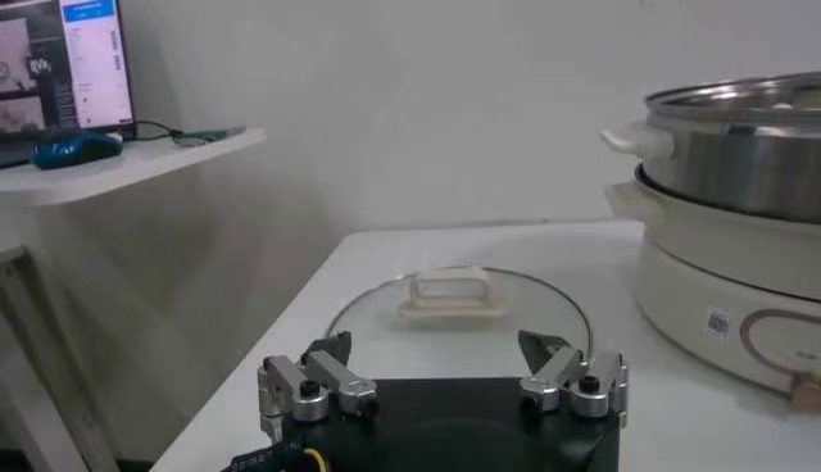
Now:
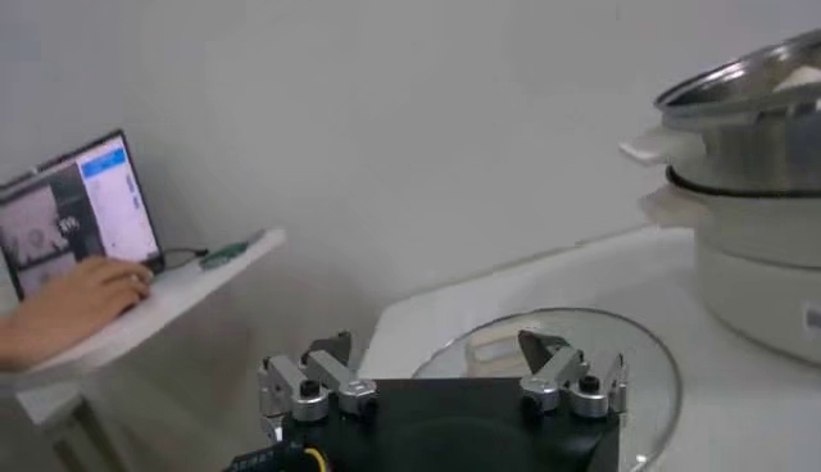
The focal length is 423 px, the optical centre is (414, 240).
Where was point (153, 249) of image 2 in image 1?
[127, 115]
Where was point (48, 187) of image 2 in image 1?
[22, 20]
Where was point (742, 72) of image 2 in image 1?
[730, 94]
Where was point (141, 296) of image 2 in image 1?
[105, 155]
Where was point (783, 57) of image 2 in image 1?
[770, 90]
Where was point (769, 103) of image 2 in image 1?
[743, 119]
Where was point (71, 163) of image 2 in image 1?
[52, 0]
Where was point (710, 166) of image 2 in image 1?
[674, 169]
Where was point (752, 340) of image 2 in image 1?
[662, 334]
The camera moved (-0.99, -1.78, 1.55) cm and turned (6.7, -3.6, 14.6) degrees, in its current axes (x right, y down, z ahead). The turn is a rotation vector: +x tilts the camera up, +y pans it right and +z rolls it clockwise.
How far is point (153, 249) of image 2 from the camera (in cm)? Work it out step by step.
Same point in image 1: (127, 115)
Lens distortion: small
Corrected for the turn = (127, 115) rotated by (-6.7, 3.6, -14.6) degrees = (154, 239)
Parallax in y = 239 - 249 = -10 px
Pixels from centre = 239 - 240 = -1 px
Depth = (focal length × move down - pixels from centre × move ahead) / parallax = (423 × (-1.78) - (-1) × 1.55) / (-10) = (-752.94 - (-1.55)) / (-10) = -751.39 / (-10) = 75.1 cm
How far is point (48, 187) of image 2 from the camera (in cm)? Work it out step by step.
Same point in image 1: (22, 20)
Lens distortion: small
Corrected for the turn = (22, 20) rotated by (-6.7, 3.6, -14.6) degrees = (50, 180)
Parallax in y = 180 - 187 = -7 px, too small to triangulate
Depth by eye ≈ 81.8 cm
